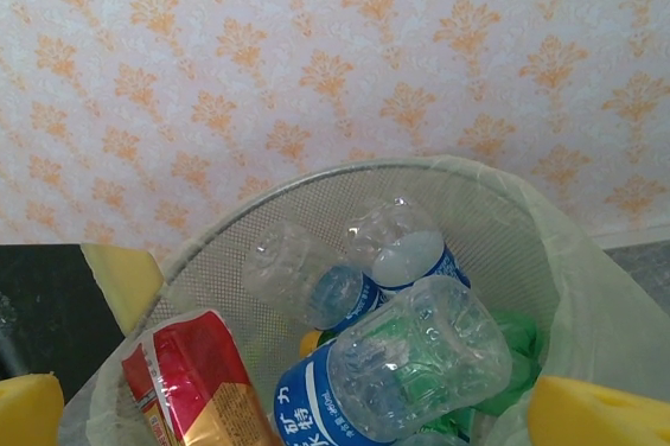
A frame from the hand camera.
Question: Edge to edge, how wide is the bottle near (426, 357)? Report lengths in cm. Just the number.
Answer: 5.8

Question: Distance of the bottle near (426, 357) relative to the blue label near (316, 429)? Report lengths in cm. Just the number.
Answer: 7.0

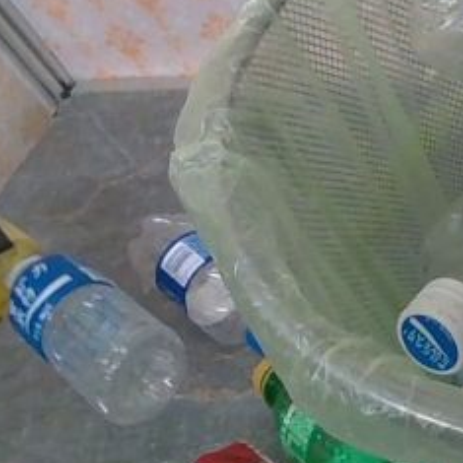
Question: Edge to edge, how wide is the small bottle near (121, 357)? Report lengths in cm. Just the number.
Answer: 6.3

